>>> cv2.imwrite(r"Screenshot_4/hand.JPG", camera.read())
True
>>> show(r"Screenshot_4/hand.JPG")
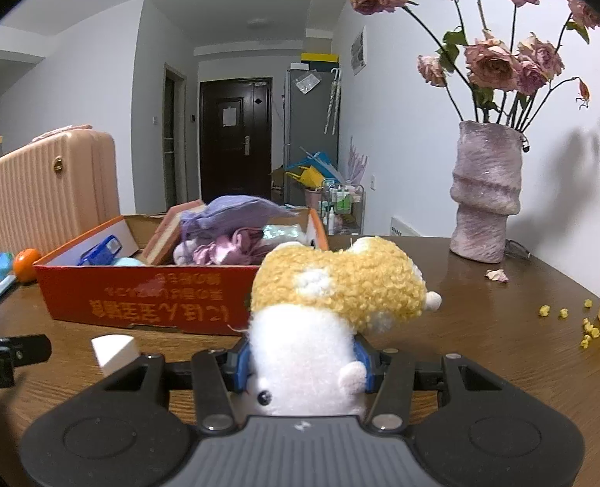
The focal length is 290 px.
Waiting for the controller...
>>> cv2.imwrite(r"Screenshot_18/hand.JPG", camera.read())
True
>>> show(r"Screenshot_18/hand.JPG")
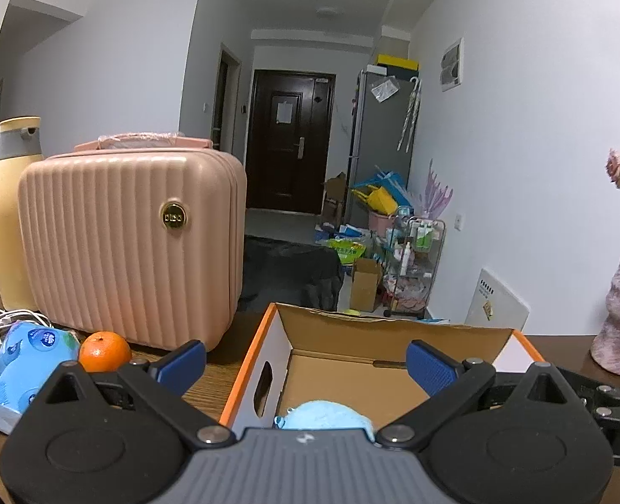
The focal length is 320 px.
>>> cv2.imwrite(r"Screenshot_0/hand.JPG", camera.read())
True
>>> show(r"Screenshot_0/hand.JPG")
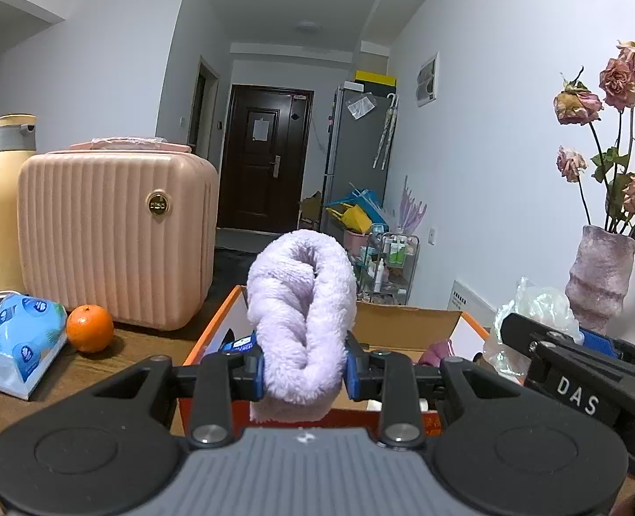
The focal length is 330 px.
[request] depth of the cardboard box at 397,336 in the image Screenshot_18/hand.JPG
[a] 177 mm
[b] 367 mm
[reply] b
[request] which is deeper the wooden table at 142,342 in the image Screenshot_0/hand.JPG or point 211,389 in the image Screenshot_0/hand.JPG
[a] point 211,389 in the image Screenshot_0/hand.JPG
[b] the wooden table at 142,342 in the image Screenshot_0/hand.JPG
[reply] b
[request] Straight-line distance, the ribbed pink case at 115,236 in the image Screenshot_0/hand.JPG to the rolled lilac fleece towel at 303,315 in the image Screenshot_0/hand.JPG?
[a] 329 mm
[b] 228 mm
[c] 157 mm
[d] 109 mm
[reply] a
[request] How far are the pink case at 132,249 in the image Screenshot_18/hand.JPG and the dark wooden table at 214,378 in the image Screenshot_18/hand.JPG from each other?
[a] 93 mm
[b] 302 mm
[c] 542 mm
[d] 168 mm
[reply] d
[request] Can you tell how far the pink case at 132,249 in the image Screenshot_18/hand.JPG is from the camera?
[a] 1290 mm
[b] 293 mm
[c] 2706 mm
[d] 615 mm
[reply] b
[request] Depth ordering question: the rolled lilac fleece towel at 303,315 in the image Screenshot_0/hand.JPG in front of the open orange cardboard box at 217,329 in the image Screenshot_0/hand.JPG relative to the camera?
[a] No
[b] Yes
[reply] b
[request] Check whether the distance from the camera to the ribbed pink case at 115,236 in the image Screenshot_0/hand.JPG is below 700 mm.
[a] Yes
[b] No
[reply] a
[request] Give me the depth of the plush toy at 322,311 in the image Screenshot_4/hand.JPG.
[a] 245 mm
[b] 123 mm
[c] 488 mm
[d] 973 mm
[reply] b
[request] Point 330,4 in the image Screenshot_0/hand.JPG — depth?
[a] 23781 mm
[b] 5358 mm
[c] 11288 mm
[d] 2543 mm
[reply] d
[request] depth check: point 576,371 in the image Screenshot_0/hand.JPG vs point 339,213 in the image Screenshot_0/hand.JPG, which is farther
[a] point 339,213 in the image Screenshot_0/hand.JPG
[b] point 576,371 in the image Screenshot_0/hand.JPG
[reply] a
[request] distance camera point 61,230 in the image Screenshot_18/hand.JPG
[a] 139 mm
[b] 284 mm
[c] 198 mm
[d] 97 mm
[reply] b
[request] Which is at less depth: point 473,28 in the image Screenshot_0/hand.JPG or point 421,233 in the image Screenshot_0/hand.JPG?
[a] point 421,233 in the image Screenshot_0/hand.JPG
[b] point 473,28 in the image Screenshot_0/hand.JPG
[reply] b
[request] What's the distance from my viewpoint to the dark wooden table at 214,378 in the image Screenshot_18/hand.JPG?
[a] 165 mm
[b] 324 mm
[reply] b
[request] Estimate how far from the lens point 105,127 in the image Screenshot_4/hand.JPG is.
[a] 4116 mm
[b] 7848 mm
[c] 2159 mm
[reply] c
